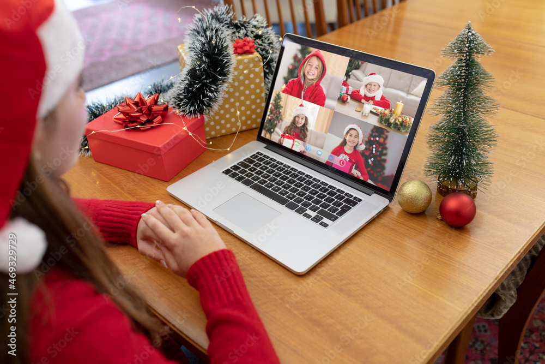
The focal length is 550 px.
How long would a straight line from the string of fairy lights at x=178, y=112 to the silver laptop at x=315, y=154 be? ~10.9 inches
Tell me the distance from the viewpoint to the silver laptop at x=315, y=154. ~39.6 inches
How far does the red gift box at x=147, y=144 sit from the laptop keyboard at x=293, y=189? ~10.7 inches
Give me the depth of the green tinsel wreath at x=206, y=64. ~40.6 inches
